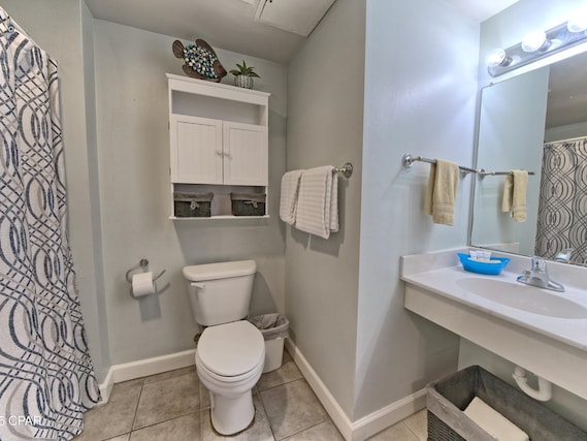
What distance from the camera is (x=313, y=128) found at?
1504 millimetres

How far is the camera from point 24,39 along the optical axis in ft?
3.43

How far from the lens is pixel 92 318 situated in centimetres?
142

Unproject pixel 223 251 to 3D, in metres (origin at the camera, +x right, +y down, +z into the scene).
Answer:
(-0.53, 0.23, 1.80)

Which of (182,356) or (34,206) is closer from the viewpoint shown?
(34,206)

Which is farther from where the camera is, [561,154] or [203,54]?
[203,54]

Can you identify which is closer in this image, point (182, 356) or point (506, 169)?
point (506, 169)

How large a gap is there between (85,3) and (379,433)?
9.26 ft

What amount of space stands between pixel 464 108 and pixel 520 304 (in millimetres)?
1102

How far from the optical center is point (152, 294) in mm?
1669

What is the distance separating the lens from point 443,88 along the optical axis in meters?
1.31

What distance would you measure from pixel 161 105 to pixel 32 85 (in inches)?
23.3

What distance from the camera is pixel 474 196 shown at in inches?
58.5

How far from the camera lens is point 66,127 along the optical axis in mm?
1297

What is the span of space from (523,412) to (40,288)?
236 cm

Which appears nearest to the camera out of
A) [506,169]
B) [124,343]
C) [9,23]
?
[9,23]

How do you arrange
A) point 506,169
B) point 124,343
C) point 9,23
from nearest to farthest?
point 9,23, point 506,169, point 124,343

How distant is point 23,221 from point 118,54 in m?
1.15

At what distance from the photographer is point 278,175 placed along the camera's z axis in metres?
1.90

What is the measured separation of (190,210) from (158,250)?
1.32ft

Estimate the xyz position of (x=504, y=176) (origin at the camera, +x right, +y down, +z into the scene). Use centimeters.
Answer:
(124, -26, 138)

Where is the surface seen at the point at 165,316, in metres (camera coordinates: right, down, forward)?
(-0.91, 0.68, 1.71)

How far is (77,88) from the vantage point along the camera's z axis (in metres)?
1.30
